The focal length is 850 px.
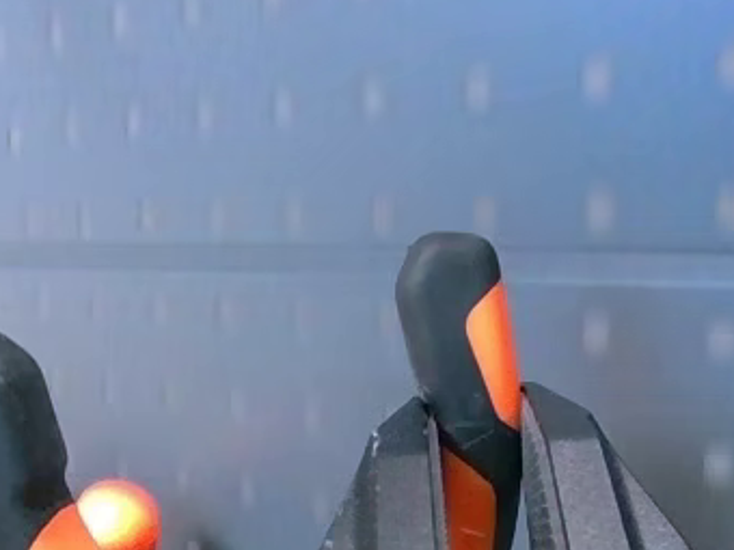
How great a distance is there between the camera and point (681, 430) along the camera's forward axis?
0.188m

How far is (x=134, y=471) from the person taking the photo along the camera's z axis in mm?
286

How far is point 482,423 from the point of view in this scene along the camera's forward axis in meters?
0.116

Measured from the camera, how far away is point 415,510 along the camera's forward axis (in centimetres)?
9.6

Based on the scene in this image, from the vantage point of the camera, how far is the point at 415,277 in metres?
0.115

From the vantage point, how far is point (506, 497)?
0.392 feet

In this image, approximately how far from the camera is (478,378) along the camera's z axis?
0.115 m
